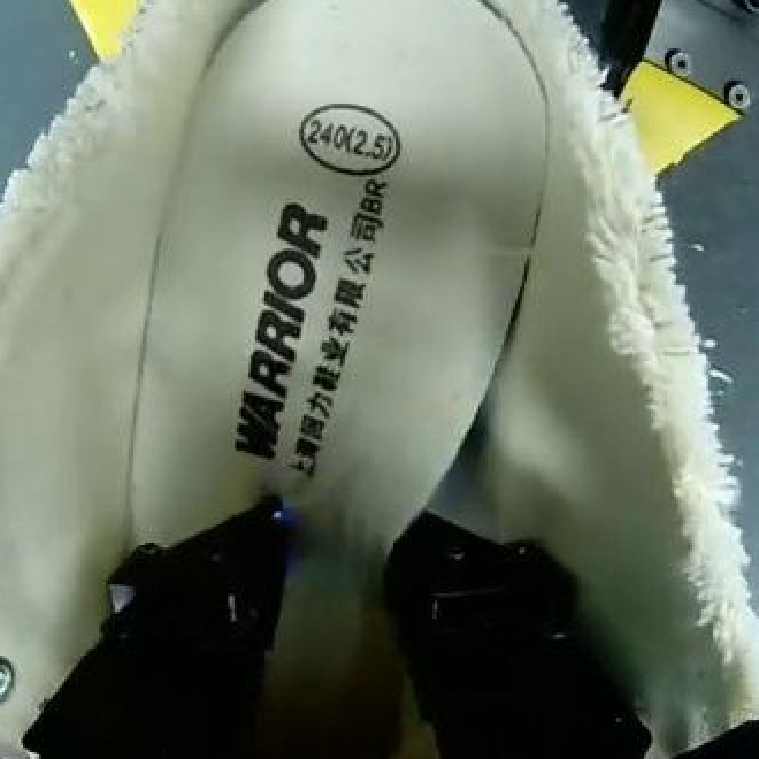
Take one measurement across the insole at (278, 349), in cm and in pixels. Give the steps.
True span ≈ 6.5 cm
Edge pixels: (151, 314), (479, 405)
Apparent span = sqrt((479 - 151)^2 + (405 - 314)^2) = 340 px
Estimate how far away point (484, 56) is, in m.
0.07
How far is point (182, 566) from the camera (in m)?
0.07
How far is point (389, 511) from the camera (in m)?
0.09
